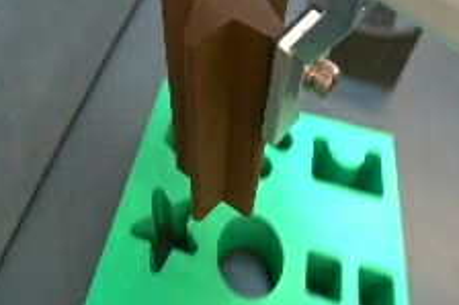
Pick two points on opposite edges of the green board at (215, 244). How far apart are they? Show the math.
Actual size ≈ 23.1 cm
Opposite edges: (107, 244), (402, 244)
Size in the image = 402 − 107 = 295 px
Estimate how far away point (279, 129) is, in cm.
12.3
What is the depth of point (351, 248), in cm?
24.9
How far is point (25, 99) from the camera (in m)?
0.326
